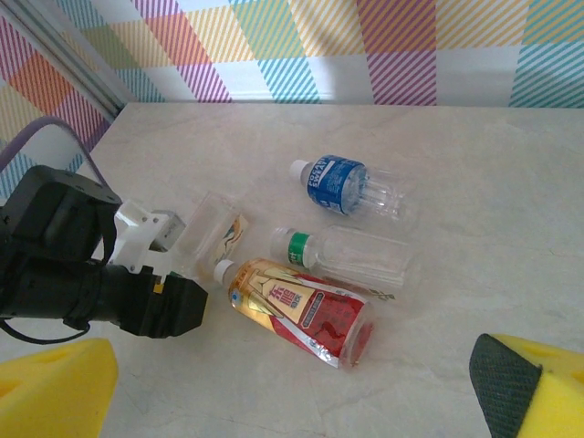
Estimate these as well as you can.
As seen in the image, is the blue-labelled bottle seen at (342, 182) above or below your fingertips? above
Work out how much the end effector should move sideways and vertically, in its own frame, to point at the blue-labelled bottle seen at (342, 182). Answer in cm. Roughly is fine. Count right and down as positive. (6, 6)
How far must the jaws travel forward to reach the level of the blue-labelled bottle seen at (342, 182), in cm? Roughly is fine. 30
